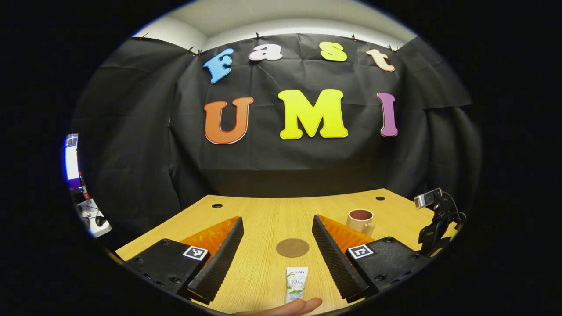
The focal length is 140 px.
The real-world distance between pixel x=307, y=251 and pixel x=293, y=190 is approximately 434mm.
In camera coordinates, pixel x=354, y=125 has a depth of 629mm.
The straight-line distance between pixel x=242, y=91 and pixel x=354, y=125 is 641mm.
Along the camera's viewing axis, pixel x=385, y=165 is 655mm out.
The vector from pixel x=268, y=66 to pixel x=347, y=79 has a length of 462mm.
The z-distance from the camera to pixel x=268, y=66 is 645mm.
